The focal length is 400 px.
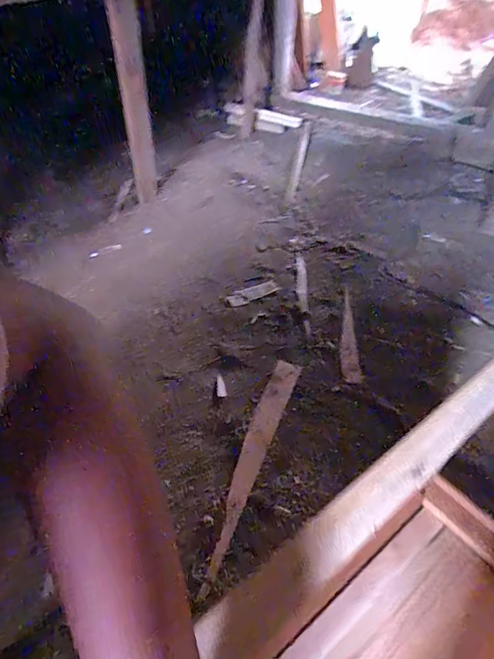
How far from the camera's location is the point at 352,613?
0.58 m

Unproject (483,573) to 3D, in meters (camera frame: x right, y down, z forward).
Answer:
(0.362, 0.374, 0.615)

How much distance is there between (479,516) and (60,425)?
0.70 meters

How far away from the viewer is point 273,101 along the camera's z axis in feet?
5.30

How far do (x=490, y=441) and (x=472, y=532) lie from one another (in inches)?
6.49

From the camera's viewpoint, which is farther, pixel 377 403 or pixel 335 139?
pixel 335 139

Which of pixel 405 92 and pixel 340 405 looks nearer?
pixel 340 405

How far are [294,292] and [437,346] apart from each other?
1.193ft

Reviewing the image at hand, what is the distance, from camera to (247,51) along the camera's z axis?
57.49 inches

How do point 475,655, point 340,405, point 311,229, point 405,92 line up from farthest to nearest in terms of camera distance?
point 405,92 > point 311,229 > point 340,405 > point 475,655

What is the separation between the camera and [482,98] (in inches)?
62.11

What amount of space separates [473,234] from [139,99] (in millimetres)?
981

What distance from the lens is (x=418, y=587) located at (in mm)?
600

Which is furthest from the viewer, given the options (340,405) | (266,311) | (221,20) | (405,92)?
(405,92)

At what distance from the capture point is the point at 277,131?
1.54 m

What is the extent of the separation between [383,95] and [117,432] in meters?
1.96

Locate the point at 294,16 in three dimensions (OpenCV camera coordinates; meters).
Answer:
(0.178, -1.172, 1.503)

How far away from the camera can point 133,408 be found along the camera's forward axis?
731 mm

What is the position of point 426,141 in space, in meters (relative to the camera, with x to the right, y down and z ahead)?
(0.710, -0.743, 1.585)

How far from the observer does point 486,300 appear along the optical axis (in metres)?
1.02

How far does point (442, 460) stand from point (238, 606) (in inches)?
8.72

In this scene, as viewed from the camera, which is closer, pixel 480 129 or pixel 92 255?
pixel 92 255

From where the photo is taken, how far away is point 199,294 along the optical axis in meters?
1.02
